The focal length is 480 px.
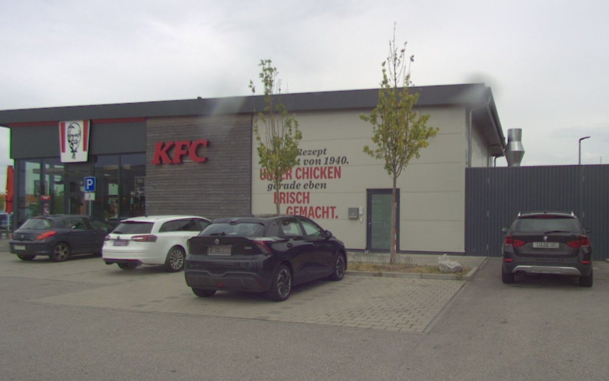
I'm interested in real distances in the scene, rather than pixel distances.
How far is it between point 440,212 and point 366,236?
291 centimetres

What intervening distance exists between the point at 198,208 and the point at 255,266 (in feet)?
44.7

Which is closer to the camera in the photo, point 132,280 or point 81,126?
point 132,280

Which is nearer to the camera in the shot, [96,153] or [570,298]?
[570,298]

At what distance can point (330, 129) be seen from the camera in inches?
729

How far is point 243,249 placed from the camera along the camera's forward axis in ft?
26.4

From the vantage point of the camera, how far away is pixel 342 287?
32.5 ft

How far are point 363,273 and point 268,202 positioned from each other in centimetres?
872

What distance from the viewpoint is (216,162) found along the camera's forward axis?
67.5 feet

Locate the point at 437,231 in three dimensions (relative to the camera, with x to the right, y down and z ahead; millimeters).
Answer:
(4718, 1381, 16493)

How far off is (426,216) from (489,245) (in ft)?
7.80

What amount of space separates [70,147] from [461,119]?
18.3 meters

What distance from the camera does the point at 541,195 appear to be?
15109 millimetres

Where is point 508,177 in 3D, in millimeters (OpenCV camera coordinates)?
(6900, -446, 15608)

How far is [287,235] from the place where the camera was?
9.30 metres

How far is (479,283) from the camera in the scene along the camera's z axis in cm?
982

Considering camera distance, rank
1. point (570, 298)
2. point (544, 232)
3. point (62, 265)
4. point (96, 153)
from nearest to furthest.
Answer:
point (570, 298) < point (544, 232) < point (62, 265) < point (96, 153)

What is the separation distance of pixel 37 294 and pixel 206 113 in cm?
1197

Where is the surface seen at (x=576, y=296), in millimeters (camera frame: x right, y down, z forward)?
(4913, 1857, 8145)

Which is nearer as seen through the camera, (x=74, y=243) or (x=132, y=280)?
(x=132, y=280)

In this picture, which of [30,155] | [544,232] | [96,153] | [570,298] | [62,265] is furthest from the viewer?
[30,155]

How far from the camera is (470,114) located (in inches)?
701

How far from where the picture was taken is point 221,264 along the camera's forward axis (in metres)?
8.11
